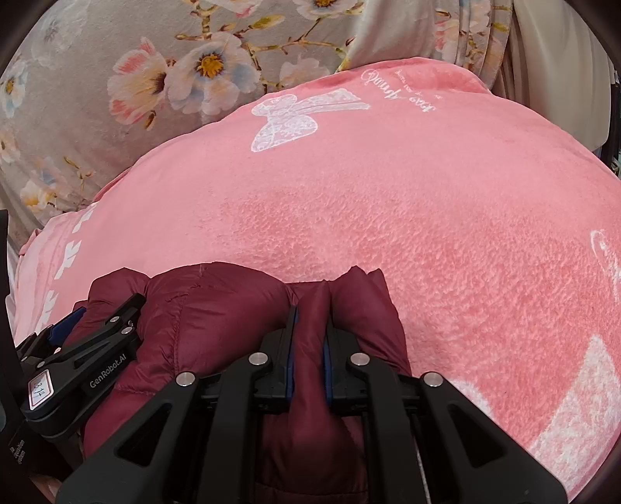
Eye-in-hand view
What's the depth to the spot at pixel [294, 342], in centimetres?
around 9.3 cm
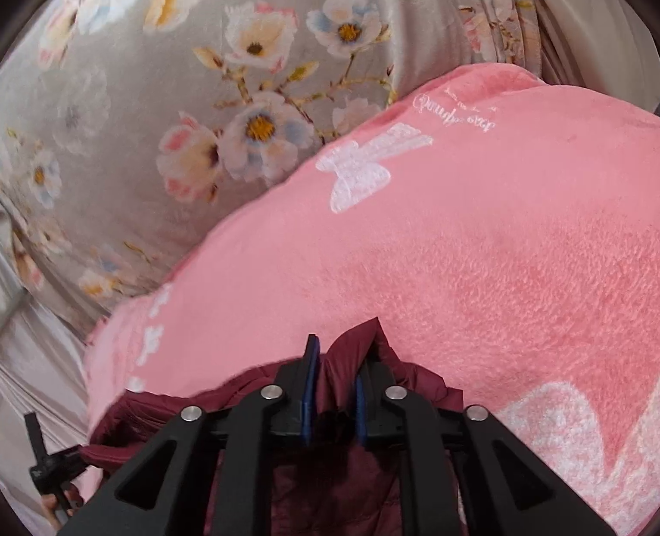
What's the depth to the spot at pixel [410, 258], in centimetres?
around 23.9 cm
